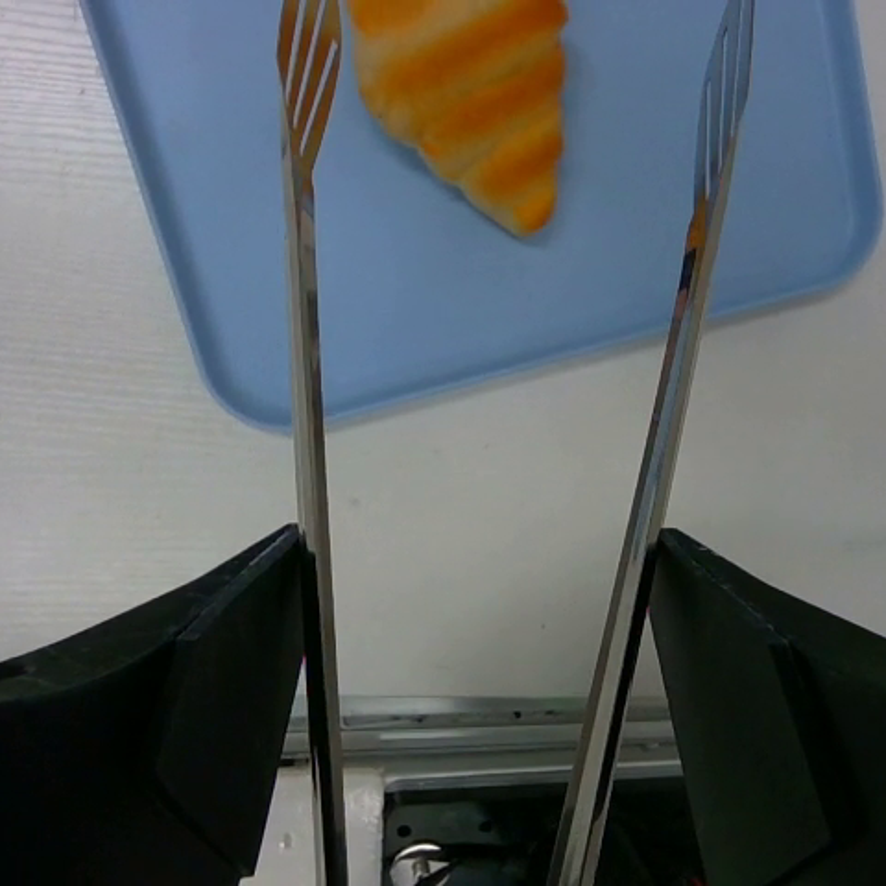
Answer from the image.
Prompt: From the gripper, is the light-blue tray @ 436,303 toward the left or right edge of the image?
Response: Left.

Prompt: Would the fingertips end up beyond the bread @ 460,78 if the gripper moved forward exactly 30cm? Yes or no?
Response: Yes.

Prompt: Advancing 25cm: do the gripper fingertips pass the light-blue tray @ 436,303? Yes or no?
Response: Yes.

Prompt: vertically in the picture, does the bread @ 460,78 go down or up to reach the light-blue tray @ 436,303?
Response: Down.

